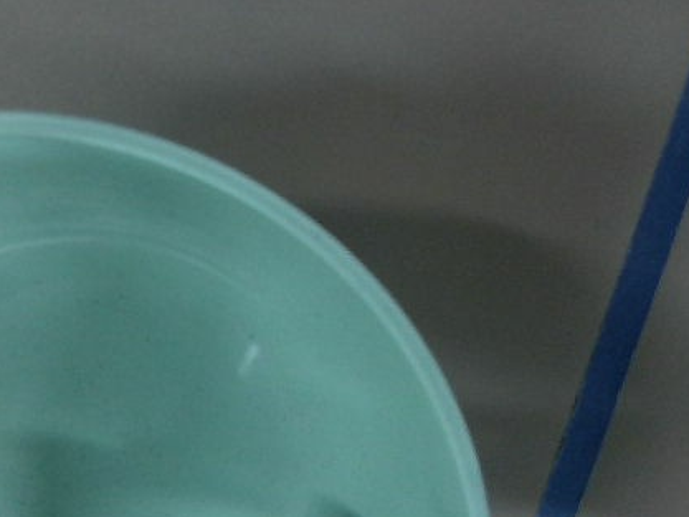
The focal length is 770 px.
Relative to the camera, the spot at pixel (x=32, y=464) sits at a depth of 0.17 metres.
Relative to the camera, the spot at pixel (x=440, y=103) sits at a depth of 0.18 metres.
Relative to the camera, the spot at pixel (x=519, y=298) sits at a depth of 0.18 metres.
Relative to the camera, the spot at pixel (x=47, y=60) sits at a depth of 0.18 metres.
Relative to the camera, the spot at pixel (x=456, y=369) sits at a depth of 0.19 metres.
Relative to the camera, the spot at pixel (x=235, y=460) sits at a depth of 0.18 metres.
